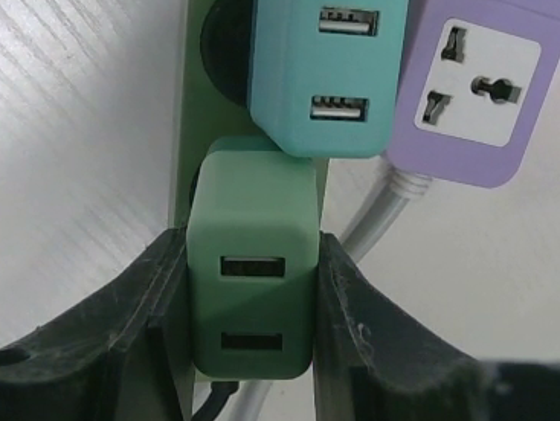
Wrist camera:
what is distance of the point at (548, 313) to the camera
(A) 6 cm
(B) 12 cm
(C) 26 cm
(D) 3 cm
Answer: (C)
How far apart are the point at (394, 72) and the point at (548, 313) in real space, point to point?
(A) 17 cm
(B) 8 cm
(C) 38 cm
(D) 82 cm
Answer: (A)
what depth is the point at (238, 90) at
(A) 17 cm
(B) 24 cm
Answer: (A)
So how far is the point at (260, 147) from the point at (312, 49)?
(A) 13 cm
(B) 3 cm
(C) 6 cm
(D) 27 cm
Answer: (B)
Could you estimate how far the point at (124, 86) is from the camera?
(A) 11 cm
(B) 19 cm
Answer: (B)
